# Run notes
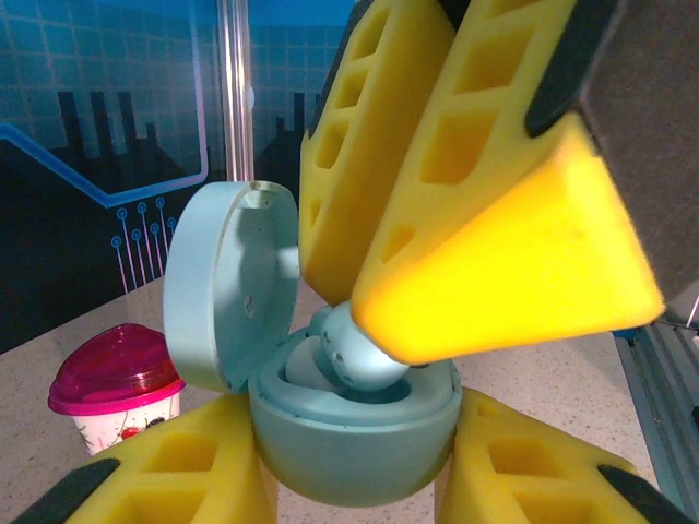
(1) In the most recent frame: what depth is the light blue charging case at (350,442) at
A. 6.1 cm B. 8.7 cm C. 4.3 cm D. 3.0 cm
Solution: A
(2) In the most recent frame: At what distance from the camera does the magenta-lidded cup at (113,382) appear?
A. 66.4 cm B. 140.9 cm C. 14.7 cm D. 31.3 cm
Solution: D
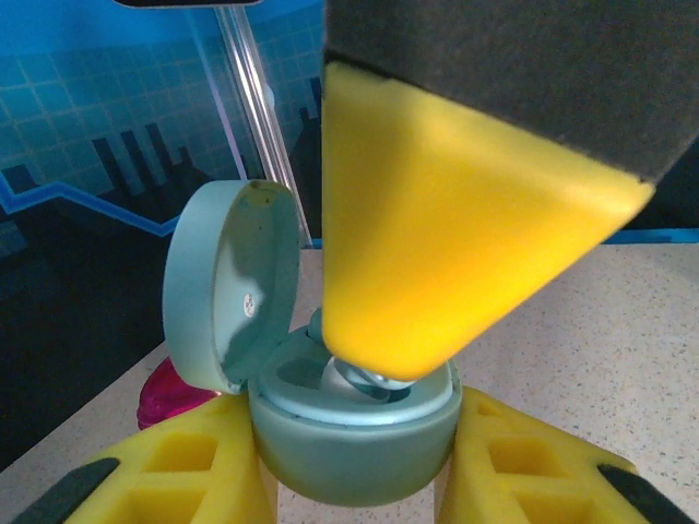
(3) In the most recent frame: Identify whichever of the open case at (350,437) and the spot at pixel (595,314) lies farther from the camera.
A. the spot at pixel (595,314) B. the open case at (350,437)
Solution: A
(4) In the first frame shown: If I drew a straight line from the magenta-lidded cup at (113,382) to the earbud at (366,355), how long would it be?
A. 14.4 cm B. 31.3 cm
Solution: B
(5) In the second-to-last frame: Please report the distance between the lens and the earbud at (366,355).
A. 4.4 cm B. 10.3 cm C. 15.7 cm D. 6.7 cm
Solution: D
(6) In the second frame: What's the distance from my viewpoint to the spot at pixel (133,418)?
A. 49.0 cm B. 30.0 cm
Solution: A
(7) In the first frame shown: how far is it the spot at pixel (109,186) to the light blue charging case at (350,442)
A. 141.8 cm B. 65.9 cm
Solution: B
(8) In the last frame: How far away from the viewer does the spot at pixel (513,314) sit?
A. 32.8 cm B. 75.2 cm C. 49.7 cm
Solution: C
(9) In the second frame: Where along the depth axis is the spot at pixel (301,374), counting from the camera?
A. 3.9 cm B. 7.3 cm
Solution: B
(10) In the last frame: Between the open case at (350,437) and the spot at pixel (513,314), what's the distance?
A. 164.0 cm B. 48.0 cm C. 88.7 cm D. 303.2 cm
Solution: B
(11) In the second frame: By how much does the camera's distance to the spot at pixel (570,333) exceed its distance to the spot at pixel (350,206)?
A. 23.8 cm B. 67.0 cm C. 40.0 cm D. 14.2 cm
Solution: C
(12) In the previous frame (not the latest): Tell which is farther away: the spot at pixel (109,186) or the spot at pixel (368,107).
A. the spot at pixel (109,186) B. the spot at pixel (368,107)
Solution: A
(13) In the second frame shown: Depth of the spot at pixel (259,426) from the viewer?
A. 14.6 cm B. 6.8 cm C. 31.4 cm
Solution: B
